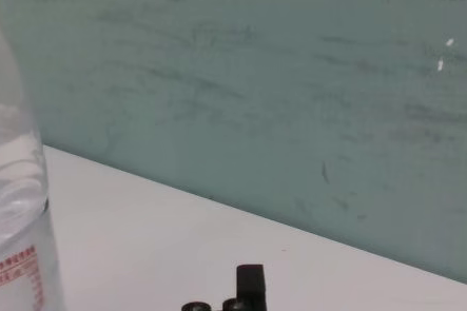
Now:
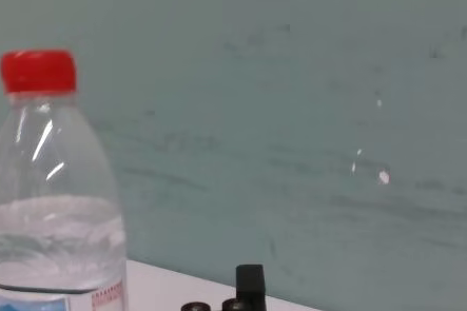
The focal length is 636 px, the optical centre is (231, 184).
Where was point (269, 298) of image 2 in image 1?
[319, 238]
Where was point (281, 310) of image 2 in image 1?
[334, 255]
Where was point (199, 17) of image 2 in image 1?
out of view
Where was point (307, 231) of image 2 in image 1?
[371, 153]
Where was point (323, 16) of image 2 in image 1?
out of view
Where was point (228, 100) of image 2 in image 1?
out of view
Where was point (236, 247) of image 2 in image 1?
[279, 171]
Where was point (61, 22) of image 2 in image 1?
out of view
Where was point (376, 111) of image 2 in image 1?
out of view
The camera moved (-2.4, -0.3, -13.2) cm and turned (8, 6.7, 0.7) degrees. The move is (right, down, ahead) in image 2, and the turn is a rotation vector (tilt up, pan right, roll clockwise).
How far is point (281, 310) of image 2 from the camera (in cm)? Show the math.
Same point in image 1: (334, 255)
Lens distortion: small
With the camera's turn undone = (334, 255) rotated by (-8, -6.7, -0.7) degrees = (262, 345)
Shift in y = 345 - 310 = 35 px
Pixels from centre = 345 - 184 = 161 px
Depth = (focal length · move down - pixels from centre · move ahead) / shift = (636 · (-0.3) - 161 · (-13.2)) / 35 = (-190.8 - (-2125.2)) / 35 = 1934.4 / 35 = 55.3 cm
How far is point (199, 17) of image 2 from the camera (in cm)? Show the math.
Same point in image 1: out of view, so can't triangulate
Depth by eye ≈ 58.1 cm
